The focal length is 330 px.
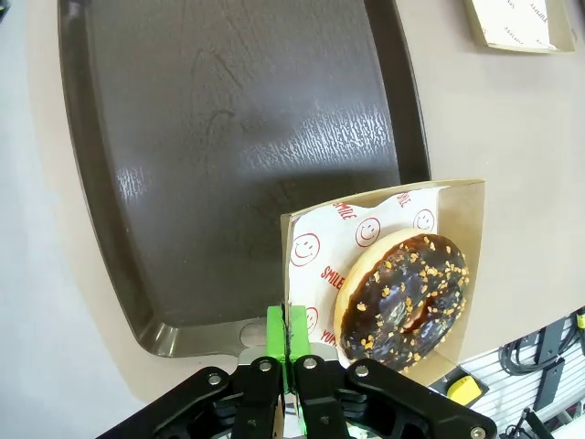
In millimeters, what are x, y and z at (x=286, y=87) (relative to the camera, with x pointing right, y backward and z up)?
(-4, -250, 109)

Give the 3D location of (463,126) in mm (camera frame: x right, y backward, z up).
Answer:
(156, -263, 88)

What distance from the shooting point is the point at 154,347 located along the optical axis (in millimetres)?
289

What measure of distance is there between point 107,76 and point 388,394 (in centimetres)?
30.9

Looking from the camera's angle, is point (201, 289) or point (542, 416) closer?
point (201, 289)

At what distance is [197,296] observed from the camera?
0.297 metres

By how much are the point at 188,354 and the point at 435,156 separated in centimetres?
29.1

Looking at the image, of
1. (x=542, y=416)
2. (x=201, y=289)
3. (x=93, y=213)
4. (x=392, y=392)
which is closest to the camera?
(x=392, y=392)

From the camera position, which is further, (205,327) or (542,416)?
(542,416)

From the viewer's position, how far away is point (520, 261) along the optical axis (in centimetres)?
29.8

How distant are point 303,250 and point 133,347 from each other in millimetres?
275

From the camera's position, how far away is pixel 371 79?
9.80 inches

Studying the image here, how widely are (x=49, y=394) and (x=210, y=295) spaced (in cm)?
33.9

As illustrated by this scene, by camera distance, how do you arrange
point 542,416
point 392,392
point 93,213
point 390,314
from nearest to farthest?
point 392,392 < point 390,314 < point 93,213 < point 542,416

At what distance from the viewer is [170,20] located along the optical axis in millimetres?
233

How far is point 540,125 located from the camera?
0.261 m

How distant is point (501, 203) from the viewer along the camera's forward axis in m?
0.281

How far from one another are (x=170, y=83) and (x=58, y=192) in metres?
0.160

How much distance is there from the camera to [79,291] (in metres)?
0.300

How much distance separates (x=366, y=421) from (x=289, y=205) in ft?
0.664

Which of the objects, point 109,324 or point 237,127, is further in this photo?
point 109,324

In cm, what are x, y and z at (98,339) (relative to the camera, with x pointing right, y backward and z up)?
(-22.0, -31.6, -13.2)

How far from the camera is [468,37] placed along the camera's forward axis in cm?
24.1
